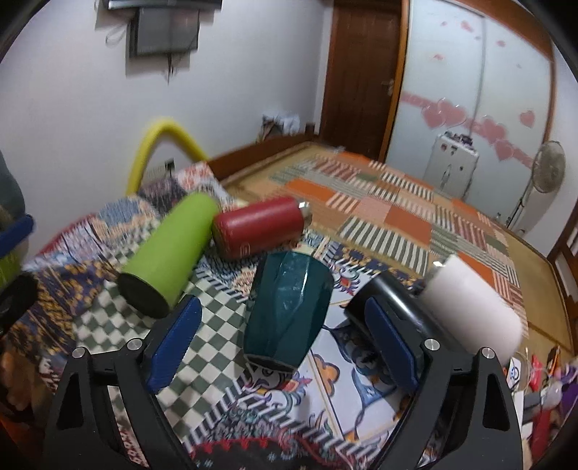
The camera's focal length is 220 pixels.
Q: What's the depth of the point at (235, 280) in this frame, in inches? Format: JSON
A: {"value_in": 9.9}
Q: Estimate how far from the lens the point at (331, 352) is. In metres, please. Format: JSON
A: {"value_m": 0.188}
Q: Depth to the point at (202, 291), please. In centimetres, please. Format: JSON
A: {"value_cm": 23.2}
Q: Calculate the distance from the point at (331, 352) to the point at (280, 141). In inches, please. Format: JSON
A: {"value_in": 41.6}
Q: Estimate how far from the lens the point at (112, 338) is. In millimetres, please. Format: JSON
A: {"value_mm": 165}
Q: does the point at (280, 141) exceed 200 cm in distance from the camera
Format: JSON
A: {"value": false}
